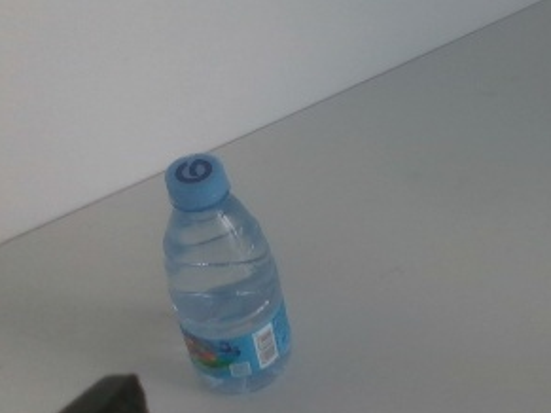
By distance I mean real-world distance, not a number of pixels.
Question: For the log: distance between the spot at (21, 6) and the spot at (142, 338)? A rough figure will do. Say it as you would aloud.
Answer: Twenty-four centimetres

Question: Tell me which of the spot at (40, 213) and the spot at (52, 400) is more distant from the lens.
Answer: The spot at (40, 213)

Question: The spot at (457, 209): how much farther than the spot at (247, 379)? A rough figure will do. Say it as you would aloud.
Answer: Thirteen centimetres

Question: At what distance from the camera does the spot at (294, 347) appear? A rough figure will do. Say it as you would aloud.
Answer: Sixty centimetres

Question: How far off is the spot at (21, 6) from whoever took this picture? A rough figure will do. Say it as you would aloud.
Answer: Sixty-two centimetres

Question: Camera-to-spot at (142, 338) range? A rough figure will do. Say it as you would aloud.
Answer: Sixty-three centimetres

